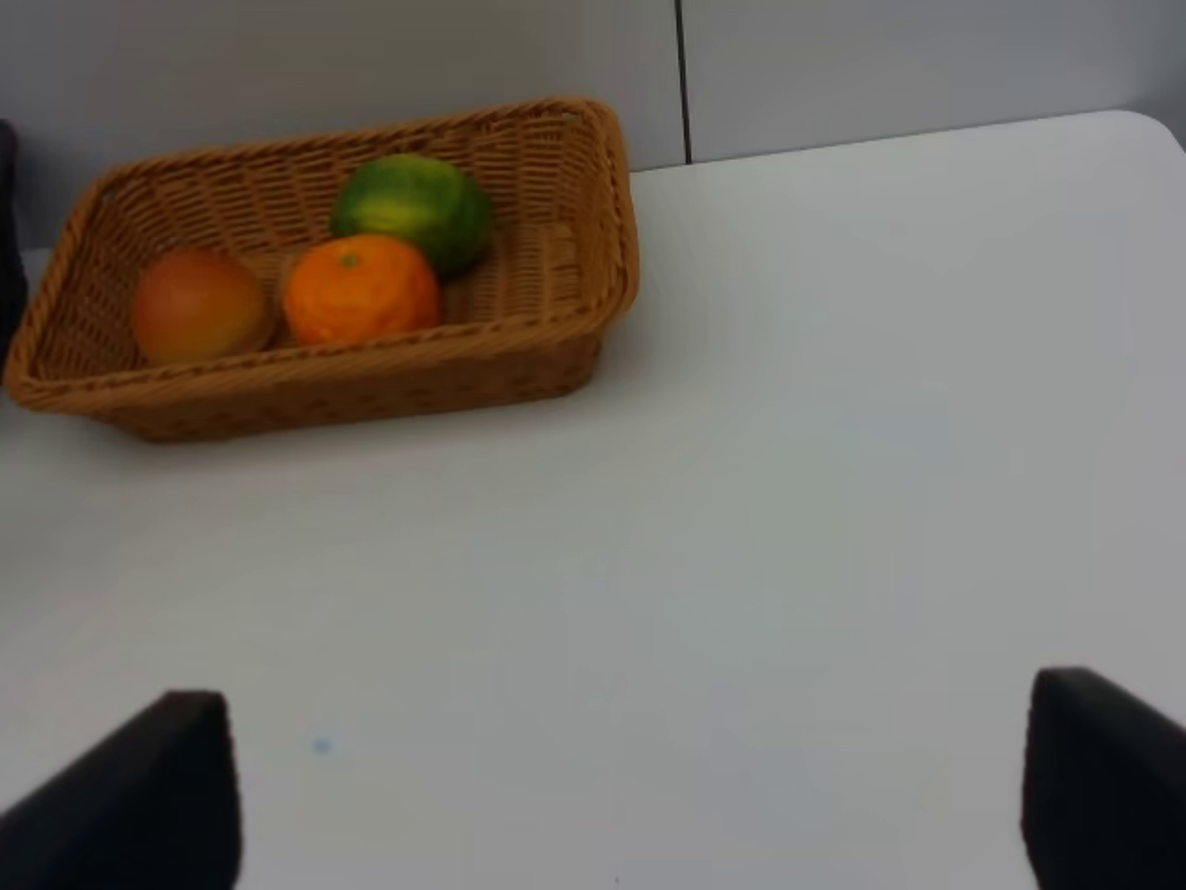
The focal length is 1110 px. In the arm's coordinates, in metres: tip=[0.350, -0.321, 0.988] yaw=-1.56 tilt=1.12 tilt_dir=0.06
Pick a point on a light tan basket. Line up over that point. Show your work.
Light tan basket: pixel (538, 338)
Where the gripper would land: below the picture
Gap right in the picture ≈ -0.047 m
Gap up in the picture ≈ 0.293 m
Picture right, in the arm's axes = (cos(yaw), sin(yaw)) = (cos(-1.56), sin(-1.56)) = (0.011, -1.000)
Picture up, in the arm's axes = (-sin(yaw), cos(yaw)) = (1.000, 0.011)
Move = gap right · picture right + gap up · picture up = -0.047 · (0.011, -1.000) + 0.293 · (1.000, 0.011) = (0.292, 0.050) m
New position = tip + move = (0.350, -0.321) + (0.292, 0.050) = (0.642, -0.271) m
Distance to move = √(0.292² + 0.050²) = 0.296 m
Already lined up (within 0.02 m)? 0.296 ≥ 0.02, so no
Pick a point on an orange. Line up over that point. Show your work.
Orange: pixel (360, 288)
Where the gripper would land: below the picture
Gap right in the picture ≈ -0.132 m
Gap up in the picture ≈ 0.345 m
Picture right, in the arm's axes = (cos(yaw), sin(yaw)) = (cos(-1.56), sin(-1.56)) = (0.011, -1.000)
Picture up, in the arm's axes = (-sin(yaw), cos(yaw)) = (1.000, 0.011)
Move = gap right · picture right + gap up · picture up = -0.132 · (0.011, -1.000) + 0.345 · (1.000, 0.011) = (0.344, 0.136) m
New position = tip + move = (0.350, -0.321) + (0.344, 0.136) = (0.694, -0.185) m
Distance to move = √(0.344² + 0.136²) = 0.370 m
Already lined up (within 0.02 m)? 0.370 ≥ 0.02, so no
